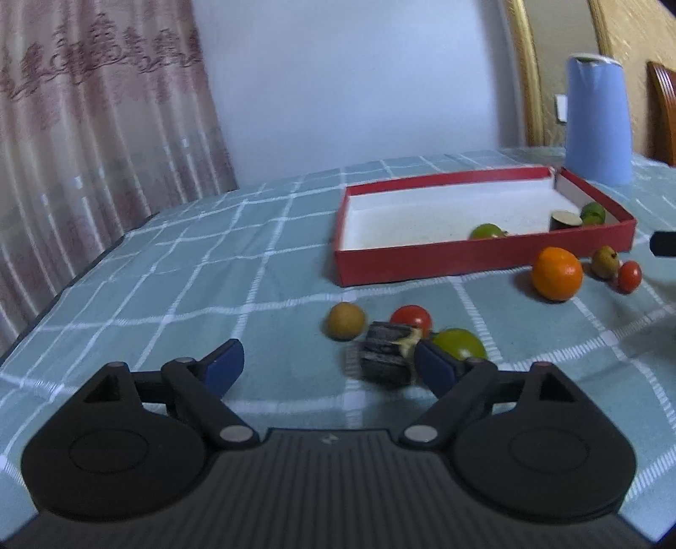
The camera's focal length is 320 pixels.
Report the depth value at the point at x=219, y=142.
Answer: 126.5 centimetres, roughly.
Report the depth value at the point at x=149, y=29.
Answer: 83.3 centimetres, roughly.
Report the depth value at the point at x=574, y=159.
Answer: 41.8 centimetres, roughly.
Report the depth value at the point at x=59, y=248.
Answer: 68.8 centimetres, roughly.
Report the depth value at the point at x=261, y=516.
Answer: 3.8 centimetres, roughly.
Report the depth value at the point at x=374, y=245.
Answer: 32.2 centimetres, roughly.
